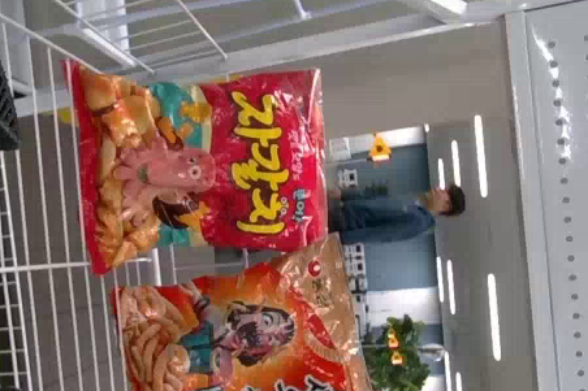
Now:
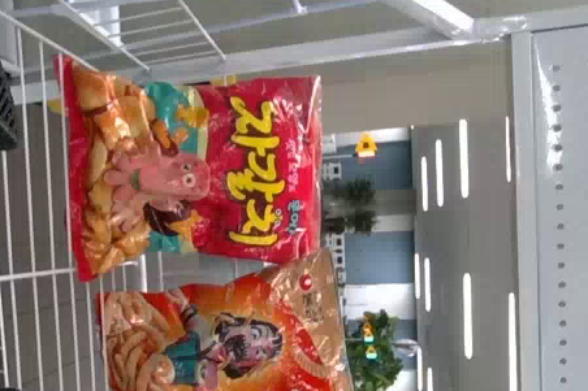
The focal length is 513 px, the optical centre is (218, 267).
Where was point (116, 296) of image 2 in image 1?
[130, 291]
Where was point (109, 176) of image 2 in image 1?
[119, 171]
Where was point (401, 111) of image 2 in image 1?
[410, 108]
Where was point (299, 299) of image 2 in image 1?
[309, 285]
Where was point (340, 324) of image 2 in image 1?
[351, 310]
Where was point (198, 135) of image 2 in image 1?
[202, 130]
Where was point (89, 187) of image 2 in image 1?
[99, 184]
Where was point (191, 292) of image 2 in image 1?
[204, 284]
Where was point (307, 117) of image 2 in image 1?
[308, 108]
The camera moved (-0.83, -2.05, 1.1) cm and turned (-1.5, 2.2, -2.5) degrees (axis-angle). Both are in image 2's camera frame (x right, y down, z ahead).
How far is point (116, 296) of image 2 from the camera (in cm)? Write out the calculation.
Match in image 1: (130, 291)
Lens distortion: small
With the camera's turn undone = (130, 291) rotated by (1.5, -2.2, 2.5) degrees = (109, 273)
Shift in y = 273 - 296 = -23 px
Pixels from centre = 273 - 267 = 6 px
Depth = (focal length * move down - pixels from centre * move ahead) / shift = (513 * (-2.05) - 6 * 1.1) / (-23) = (-1051.65 - 6.6) / (-23) = -1058.25 / (-23) = 46.0 cm
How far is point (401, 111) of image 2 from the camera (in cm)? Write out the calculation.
Match in image 1: (410, 108)
Lens distortion: small
With the camera's turn undone = (410, 108) rotated by (1.5, -2.2, 2.5) degrees = (396, 104)
Shift in y = 104 - 111 = -7 px, too small to triangulate
Depth by eye ~ 175.1 cm
